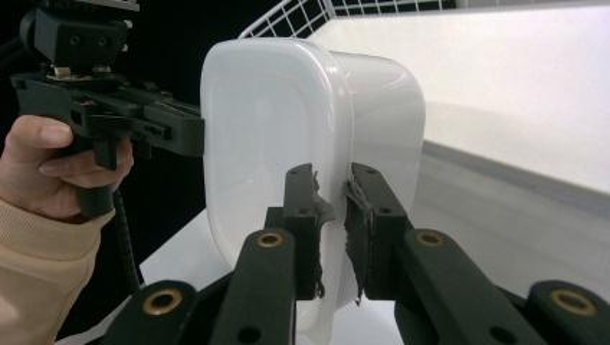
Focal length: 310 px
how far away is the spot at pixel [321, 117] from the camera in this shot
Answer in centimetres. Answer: 10.3 centimetres
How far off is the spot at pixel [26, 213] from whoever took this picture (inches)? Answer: 10.0 inches
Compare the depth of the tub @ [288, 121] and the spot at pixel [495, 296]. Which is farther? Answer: the tub @ [288, 121]
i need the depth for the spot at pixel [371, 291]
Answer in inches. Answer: 3.0 inches
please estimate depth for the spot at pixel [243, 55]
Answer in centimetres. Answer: 14.9 centimetres
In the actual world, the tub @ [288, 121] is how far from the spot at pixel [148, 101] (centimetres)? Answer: 13.2 centimetres
